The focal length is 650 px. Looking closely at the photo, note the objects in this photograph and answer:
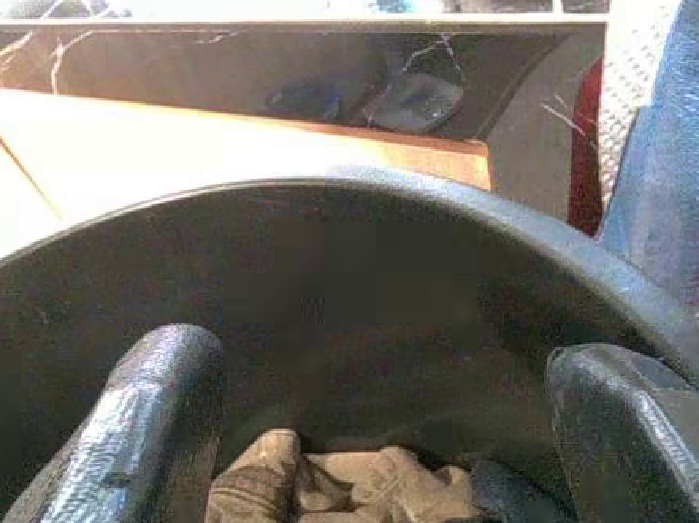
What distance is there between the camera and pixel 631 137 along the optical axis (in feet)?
1.18

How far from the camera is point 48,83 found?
852mm

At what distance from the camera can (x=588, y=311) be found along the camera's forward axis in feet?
0.44

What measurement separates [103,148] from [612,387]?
2.966ft

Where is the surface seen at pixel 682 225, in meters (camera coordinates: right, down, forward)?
(0.160, -0.017, 0.314)

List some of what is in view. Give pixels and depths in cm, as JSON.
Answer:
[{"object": "pale cloth", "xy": [327, 496], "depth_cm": 28.5}]

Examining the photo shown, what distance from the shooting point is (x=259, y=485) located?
0.901 ft

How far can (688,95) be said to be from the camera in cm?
28.4

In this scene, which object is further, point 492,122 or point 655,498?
point 492,122

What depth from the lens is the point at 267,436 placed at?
0.29 metres

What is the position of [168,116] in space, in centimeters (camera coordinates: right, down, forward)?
(-20.6, -16.4, 73.4)

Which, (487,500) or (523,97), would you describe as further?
(523,97)

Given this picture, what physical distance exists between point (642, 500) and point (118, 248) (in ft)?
0.65

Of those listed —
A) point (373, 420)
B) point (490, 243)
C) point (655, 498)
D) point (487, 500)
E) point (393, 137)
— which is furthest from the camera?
point (393, 137)

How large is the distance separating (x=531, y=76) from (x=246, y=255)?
0.27 meters

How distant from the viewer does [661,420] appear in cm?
7.2

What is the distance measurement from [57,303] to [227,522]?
11.6 centimetres

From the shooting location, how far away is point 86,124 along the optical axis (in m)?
0.87
